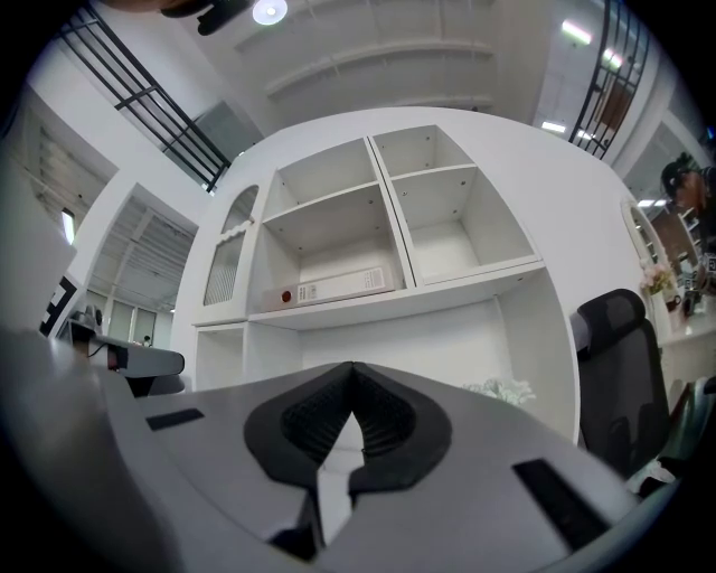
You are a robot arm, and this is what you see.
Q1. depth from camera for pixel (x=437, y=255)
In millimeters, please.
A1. 563 millimeters

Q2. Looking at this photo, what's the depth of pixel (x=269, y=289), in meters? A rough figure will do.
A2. 0.49 meters

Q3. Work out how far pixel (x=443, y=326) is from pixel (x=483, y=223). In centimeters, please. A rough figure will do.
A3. 34 centimeters

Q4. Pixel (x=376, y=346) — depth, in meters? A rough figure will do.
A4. 0.53 meters

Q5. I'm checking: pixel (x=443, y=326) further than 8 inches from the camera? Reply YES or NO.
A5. YES

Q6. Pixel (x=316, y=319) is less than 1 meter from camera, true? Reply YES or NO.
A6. YES

